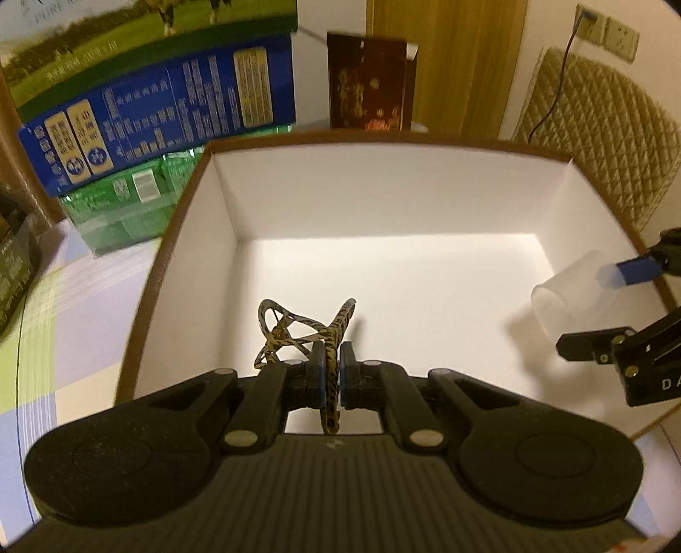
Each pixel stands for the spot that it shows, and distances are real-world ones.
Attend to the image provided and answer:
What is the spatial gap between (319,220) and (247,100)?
131mm

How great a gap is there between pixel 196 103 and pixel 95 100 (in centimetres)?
9.4

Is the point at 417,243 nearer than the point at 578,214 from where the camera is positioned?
No

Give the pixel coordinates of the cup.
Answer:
(566, 294)

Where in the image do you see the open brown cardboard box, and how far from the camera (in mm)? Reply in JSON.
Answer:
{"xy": [396, 187], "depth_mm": 272}

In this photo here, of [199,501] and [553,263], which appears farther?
[553,263]

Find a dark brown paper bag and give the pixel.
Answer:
(370, 89)

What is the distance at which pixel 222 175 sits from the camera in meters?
0.239

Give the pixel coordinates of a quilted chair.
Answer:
(596, 141)

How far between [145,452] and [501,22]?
86.9cm

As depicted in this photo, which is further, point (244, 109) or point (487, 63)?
point (487, 63)

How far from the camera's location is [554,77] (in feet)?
1.584

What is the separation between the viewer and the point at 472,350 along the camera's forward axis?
0.773 feet

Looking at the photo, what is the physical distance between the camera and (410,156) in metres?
0.247

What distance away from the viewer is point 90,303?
0.856ft

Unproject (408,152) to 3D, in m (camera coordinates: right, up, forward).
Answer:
(0.061, 0.097, 0.243)

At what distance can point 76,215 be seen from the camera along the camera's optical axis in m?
0.238

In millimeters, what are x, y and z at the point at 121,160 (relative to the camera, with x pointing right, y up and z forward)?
(-195, 102, 231)

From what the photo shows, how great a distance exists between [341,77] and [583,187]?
0.946 ft

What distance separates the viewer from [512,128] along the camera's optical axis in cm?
64.2

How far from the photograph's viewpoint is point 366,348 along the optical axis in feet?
0.788
